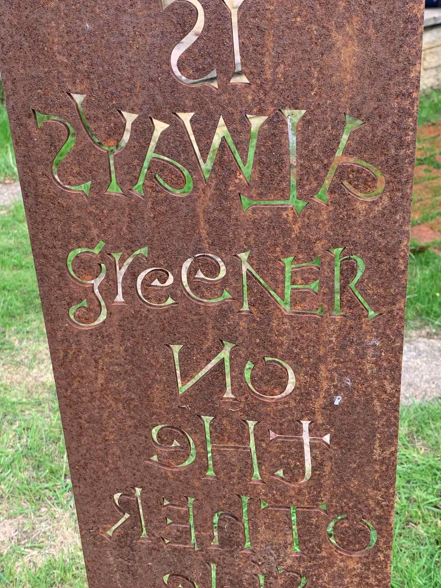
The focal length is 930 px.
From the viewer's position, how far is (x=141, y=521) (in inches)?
51.2

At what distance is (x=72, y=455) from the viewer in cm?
128

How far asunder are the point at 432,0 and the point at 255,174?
4.59 meters

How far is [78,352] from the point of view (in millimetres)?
1199

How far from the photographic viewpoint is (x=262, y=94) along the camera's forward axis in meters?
1.01

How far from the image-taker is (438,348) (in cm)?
316

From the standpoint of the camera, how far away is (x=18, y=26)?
1030mm

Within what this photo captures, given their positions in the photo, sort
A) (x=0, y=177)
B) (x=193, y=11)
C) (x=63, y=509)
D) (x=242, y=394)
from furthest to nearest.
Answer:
(x=0, y=177)
(x=63, y=509)
(x=242, y=394)
(x=193, y=11)

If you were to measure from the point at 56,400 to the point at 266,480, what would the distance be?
6.62 feet

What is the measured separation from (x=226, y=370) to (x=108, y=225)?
9.3 inches

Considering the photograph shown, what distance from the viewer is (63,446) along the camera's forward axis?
9.27 feet

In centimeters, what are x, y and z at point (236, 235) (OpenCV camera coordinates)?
(2, -7, 108)

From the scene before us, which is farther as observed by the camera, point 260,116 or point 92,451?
point 92,451

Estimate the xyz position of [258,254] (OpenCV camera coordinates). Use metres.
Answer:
(0.04, -0.05, 1.09)

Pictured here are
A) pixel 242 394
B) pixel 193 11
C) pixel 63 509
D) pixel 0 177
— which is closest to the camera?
pixel 193 11

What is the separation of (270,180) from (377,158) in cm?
12

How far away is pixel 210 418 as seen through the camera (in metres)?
1.20

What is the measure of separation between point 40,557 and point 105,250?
1.56 metres

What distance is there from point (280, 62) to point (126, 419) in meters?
0.51

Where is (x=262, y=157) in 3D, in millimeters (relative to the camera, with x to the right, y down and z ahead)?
(47, -151, 1038)

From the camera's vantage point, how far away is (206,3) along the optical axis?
3.23 ft

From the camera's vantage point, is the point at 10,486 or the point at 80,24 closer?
the point at 80,24

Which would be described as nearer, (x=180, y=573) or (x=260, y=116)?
(x=260, y=116)
